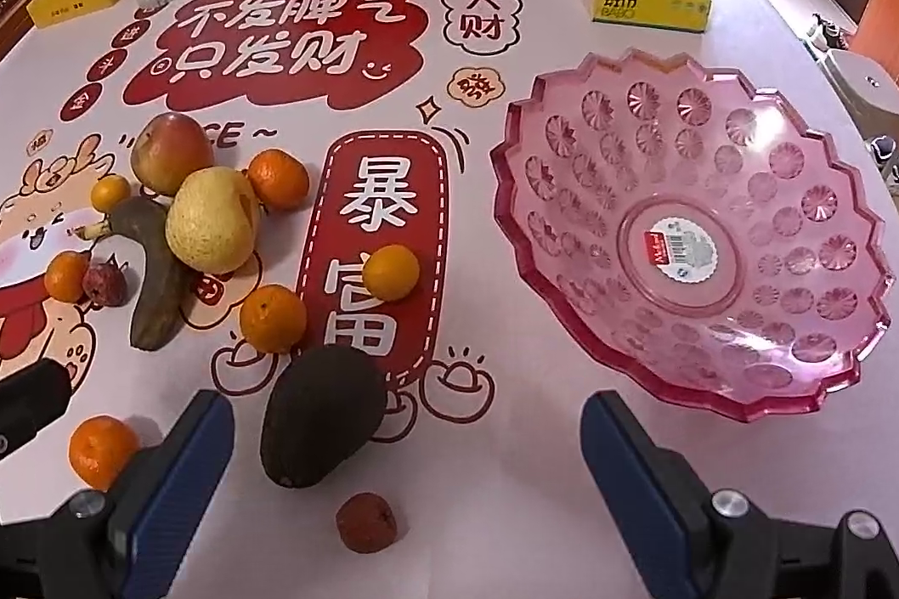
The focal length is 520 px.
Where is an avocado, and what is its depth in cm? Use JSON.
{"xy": [319, 415], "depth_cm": 23.8}
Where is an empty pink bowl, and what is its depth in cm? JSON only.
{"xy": [686, 230], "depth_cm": 33.1}
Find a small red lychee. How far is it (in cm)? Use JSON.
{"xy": [368, 520], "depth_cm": 23.2}
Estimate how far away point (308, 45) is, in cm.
49.3
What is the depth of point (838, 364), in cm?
20.6
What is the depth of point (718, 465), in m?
0.246
